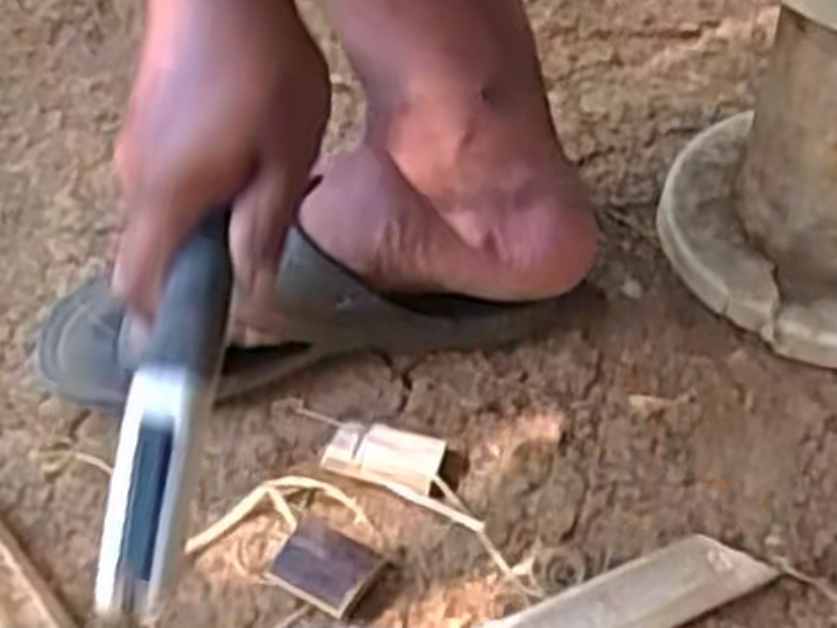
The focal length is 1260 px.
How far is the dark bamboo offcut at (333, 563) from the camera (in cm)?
57.9
